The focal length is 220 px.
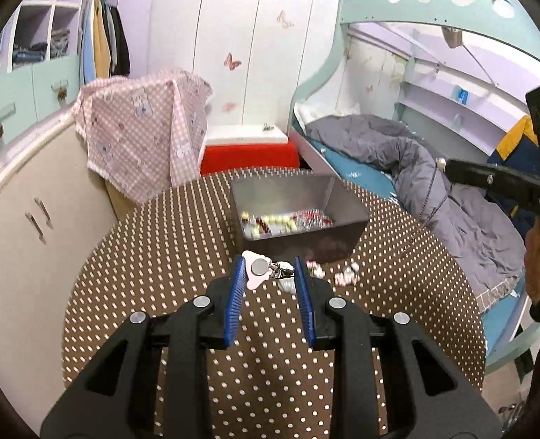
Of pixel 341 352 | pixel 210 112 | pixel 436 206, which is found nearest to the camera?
pixel 341 352

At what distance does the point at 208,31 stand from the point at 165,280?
1573mm

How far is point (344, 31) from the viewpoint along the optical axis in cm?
113.0

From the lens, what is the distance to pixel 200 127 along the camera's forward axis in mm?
1183

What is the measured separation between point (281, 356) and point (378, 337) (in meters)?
0.135

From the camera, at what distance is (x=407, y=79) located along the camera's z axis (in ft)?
4.801

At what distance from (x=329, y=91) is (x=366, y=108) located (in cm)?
43.2

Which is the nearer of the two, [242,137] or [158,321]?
[158,321]

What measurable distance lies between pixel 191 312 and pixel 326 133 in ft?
4.616

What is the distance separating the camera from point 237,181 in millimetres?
246

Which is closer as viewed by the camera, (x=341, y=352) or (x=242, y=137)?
(x=341, y=352)

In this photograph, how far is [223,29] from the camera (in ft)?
3.312

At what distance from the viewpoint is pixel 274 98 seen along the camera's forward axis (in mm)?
1474

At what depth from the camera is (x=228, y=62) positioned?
120.0 cm

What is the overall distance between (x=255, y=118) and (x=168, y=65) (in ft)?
2.621

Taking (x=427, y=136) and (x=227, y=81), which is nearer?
(x=227, y=81)

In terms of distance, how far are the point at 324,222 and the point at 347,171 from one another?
873mm

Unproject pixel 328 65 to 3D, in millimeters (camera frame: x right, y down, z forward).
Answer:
(465, -1207, 1335)

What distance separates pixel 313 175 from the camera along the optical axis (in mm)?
275

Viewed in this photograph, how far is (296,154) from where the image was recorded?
1463 mm

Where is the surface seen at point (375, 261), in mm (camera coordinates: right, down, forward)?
(141, 57, 262)

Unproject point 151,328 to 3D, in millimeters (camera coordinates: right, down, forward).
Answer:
(-44, 41, 64)

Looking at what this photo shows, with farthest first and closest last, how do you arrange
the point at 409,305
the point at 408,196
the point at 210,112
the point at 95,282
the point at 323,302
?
the point at 210,112
the point at 408,196
the point at 409,305
the point at 95,282
the point at 323,302
